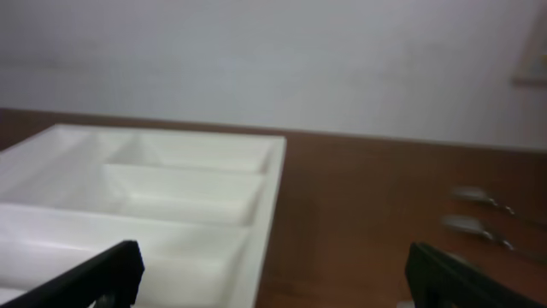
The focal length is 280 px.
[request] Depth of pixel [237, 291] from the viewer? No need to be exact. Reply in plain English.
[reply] Its depth is about 22 cm.
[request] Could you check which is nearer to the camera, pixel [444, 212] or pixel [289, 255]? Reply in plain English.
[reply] The nearer one is pixel [289, 255].
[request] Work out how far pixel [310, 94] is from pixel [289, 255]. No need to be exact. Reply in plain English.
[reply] Somewhere around 37 cm.
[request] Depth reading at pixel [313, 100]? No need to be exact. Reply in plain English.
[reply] 60 cm from the camera.
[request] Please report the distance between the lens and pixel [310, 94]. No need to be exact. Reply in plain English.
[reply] Somewhere near 59 cm.
